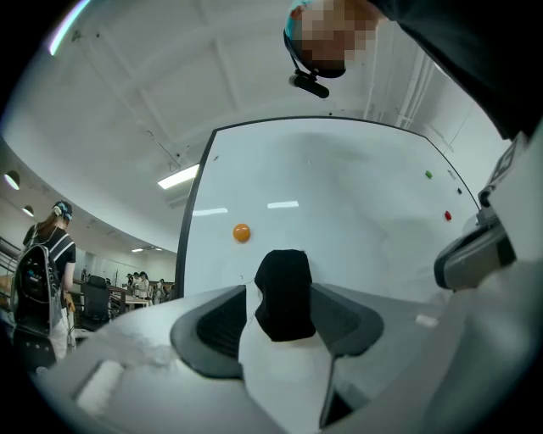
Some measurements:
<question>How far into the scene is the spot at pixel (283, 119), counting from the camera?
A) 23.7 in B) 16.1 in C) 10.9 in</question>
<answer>B</answer>
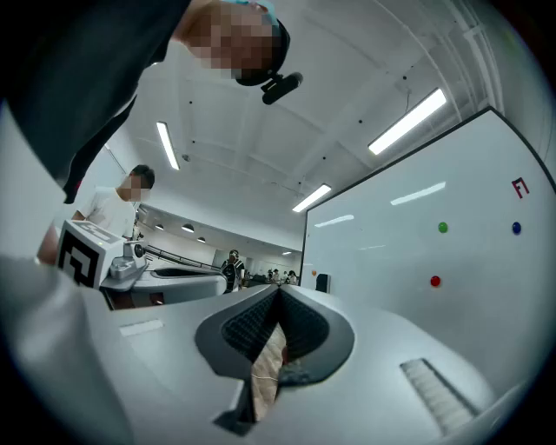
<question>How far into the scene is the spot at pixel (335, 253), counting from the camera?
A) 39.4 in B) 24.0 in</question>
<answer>B</answer>
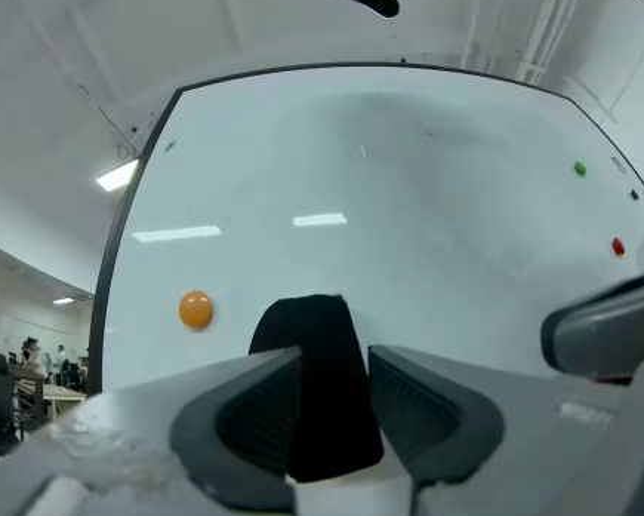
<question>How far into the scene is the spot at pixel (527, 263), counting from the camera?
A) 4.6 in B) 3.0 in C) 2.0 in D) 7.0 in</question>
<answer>D</answer>
